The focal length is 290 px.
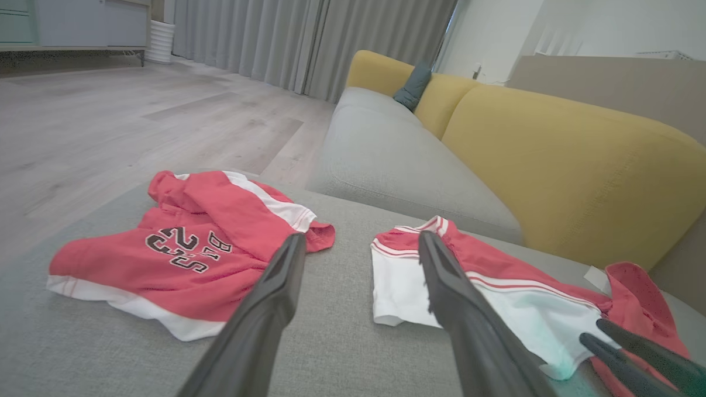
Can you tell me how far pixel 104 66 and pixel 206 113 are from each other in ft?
3.517

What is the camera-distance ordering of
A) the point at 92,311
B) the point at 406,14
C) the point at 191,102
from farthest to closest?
1. the point at 406,14
2. the point at 191,102
3. the point at 92,311

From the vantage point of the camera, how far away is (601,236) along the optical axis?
0.636 metres

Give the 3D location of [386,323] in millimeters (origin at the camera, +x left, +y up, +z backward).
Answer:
(-30, -113, -252)

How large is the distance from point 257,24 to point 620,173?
3.722 m

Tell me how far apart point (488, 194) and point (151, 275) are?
2.693 ft

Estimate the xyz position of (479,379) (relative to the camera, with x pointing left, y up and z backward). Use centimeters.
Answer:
(-2.7, -3.9, -5.7)

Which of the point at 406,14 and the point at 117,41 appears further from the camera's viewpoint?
the point at 406,14

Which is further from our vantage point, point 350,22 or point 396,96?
point 350,22

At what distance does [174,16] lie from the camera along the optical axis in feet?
10.802

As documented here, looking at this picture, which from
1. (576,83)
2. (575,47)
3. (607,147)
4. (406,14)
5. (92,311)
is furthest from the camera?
(406,14)

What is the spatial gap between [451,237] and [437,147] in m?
0.907

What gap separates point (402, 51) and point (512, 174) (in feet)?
9.900

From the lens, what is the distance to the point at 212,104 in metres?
2.067

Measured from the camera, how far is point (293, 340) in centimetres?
22.1

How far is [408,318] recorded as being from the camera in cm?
25.0

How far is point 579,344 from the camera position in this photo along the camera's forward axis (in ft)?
0.870

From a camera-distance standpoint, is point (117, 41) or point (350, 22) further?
point (350, 22)

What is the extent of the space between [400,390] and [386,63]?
2838mm

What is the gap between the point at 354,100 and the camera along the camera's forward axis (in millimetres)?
1827

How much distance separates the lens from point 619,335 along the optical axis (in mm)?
216

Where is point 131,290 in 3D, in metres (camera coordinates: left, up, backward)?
(0.165, -0.069, -0.208)

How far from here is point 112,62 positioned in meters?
2.347
